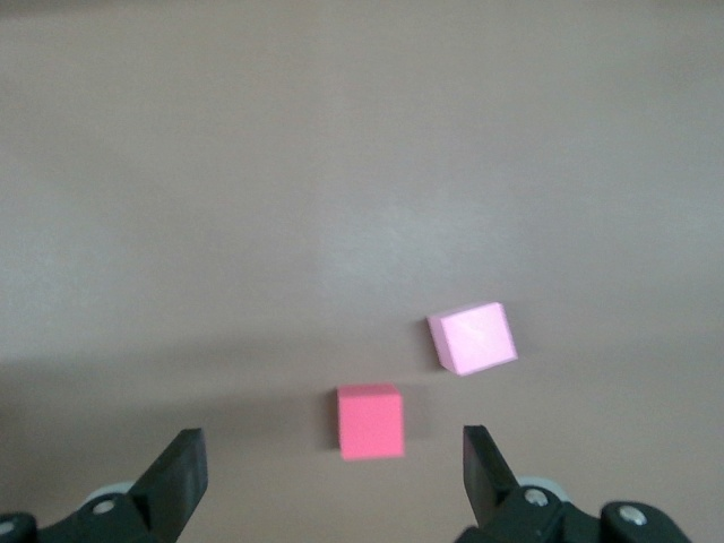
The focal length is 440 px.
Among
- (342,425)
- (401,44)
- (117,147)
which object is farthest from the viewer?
(401,44)

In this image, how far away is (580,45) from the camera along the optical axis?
51.7 centimetres

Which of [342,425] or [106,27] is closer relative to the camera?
[342,425]

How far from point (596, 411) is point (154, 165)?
1.862 feet

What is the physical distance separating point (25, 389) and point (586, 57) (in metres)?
0.726

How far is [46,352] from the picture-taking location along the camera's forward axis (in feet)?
1.483

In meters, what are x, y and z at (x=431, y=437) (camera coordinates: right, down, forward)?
(0.074, 0.182, 0.485)

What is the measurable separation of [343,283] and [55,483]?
0.362m

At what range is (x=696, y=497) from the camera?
0.509 m

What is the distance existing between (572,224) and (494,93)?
17.8 cm

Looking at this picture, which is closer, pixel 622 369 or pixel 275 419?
pixel 275 419

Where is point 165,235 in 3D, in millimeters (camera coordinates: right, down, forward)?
(-213, -40, 467)

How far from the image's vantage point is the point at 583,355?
0.504 m

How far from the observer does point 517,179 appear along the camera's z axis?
504 millimetres

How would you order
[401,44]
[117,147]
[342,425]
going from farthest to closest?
[401,44]
[117,147]
[342,425]

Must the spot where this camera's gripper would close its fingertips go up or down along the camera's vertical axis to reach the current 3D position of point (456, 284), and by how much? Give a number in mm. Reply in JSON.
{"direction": "up", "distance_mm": 47}

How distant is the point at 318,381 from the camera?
1.561 feet

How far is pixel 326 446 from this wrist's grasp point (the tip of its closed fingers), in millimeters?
337

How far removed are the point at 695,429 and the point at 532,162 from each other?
369mm

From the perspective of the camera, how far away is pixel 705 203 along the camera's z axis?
20.61 inches

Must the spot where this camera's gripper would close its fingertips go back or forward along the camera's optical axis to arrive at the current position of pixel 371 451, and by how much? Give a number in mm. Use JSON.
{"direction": "forward", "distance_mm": 258}

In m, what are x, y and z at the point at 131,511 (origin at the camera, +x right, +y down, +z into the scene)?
(-0.054, 0.056, 0.101)

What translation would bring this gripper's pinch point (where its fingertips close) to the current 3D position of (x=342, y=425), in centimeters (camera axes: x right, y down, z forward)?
(-1.1, 8.7, 25.6)

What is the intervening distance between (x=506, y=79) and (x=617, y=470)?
471mm

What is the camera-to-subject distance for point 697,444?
0.512 meters

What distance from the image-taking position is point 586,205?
1.675 feet

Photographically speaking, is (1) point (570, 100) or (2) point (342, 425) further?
(1) point (570, 100)
